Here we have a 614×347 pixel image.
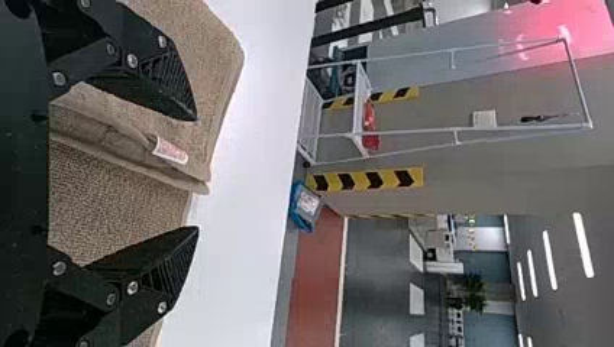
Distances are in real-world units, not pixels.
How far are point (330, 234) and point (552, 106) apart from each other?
1.769 m

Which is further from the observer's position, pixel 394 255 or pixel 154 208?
pixel 394 255

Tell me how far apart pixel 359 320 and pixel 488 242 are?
1063.9 centimetres

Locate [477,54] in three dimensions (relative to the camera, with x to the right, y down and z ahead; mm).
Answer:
(1071, -765, 2021)

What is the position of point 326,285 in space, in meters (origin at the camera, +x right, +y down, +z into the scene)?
(0.121, 0.929, 2.568)

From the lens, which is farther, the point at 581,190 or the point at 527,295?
the point at 527,295

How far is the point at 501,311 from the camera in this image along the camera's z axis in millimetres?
11298

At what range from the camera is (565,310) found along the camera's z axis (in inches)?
234.69

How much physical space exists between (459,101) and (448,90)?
12.3 cm

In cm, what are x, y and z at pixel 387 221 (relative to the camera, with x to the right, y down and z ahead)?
(111.7, 73.7, 464.6)

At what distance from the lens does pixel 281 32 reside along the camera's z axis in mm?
433

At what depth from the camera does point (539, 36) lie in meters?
1.922

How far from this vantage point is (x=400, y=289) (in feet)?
16.823

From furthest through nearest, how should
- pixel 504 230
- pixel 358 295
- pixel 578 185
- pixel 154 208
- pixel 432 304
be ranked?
1. pixel 504 230
2. pixel 432 304
3. pixel 358 295
4. pixel 578 185
5. pixel 154 208

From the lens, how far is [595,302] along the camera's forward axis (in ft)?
15.205

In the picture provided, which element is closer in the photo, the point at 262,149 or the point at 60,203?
the point at 60,203

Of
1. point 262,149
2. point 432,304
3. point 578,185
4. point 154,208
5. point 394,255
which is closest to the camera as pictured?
point 154,208

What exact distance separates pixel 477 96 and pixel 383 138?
0.626 m

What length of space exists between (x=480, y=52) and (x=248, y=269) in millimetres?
2222

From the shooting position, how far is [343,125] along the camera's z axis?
7.492 feet

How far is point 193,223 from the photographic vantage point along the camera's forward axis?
0.275 metres

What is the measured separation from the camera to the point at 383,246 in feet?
14.118

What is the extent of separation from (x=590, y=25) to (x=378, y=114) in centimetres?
129.9
